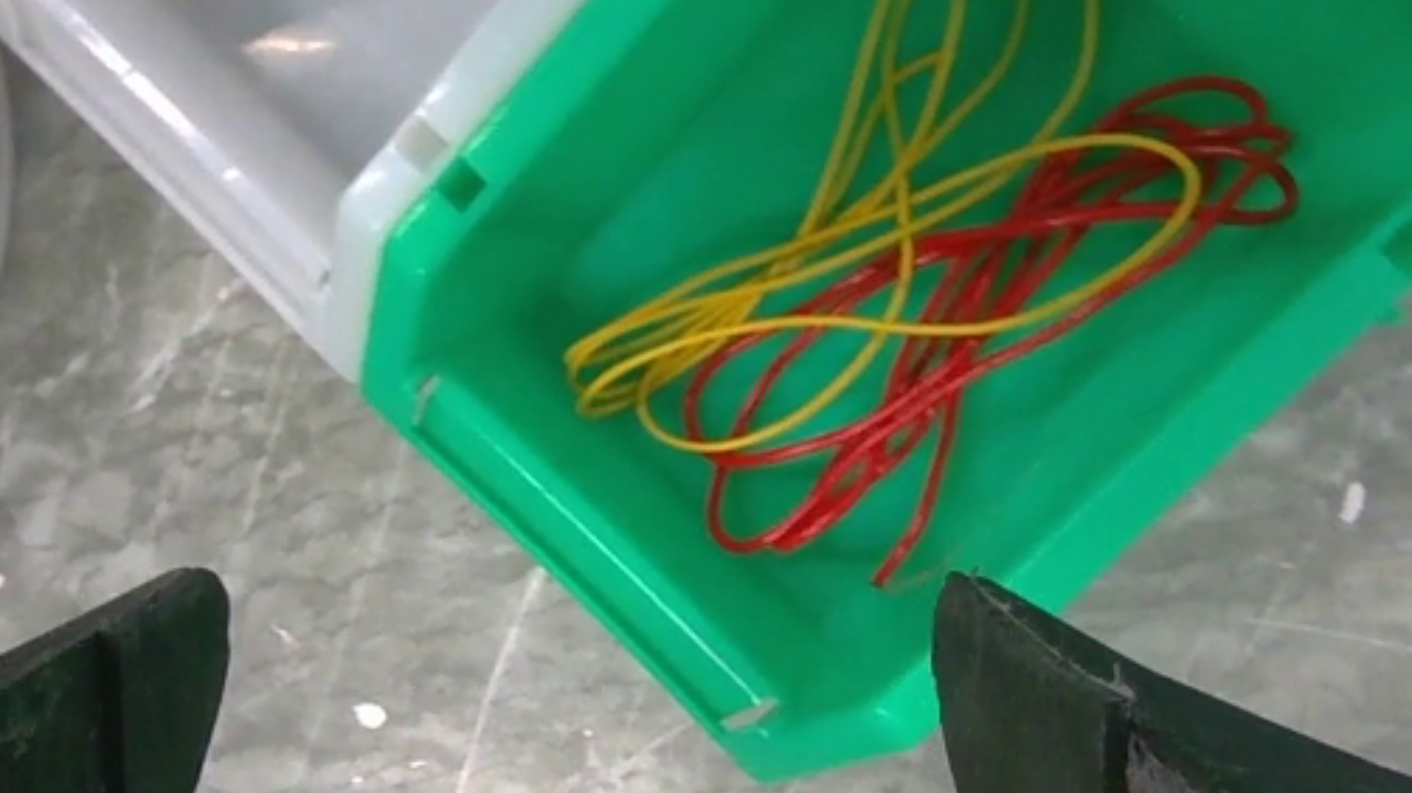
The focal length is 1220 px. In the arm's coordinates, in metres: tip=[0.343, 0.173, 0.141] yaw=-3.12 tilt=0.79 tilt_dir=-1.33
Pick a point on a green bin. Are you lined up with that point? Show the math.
Green bin: pixel (1379, 37)
Where the gripper would land, going straight down: (724, 482)
Error right in the image ≈ 0.109 m
Error up in the image ≈ 0.078 m
Image right, in the arm's axes = (cos(yaw), sin(yaw)) = (cos(-3.12), sin(-3.12)) = (-1.000, -0.022)
Image up, in the arm's axes = (-sin(yaw), cos(yaw)) = (0.022, -1.000)
Move = error right × image right + error up × image up = 0.109 × (-1.000, -0.022) + 0.078 × (0.022, -1.000) = (-0.107, -0.080) m
Goal = tip + move = (0.343, 0.173) + (-0.107, -0.080) = (0.236, 0.093) m
Distance to move = √((-0.107)² + (-0.080)²) = 0.134 m
Lined up (within 0.02 m)? 0.134 ≥ 0.02, so no
